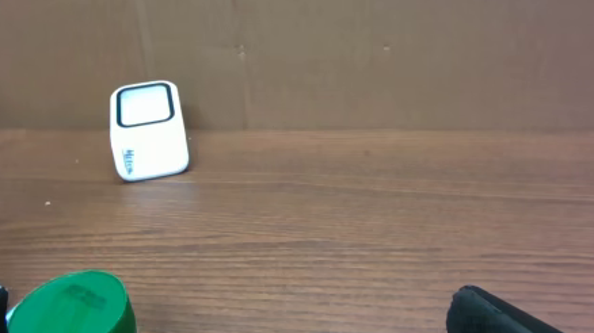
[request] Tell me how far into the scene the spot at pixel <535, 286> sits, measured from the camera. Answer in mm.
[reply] 359 mm.
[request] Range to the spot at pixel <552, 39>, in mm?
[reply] 545 mm.
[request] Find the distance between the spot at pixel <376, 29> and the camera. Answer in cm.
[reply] 56.3 cm.
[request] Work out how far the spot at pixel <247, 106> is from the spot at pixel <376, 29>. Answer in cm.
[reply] 20.6 cm.
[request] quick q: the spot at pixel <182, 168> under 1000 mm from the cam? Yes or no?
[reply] Yes.
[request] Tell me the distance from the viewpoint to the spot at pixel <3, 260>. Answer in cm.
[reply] 39.6 cm.
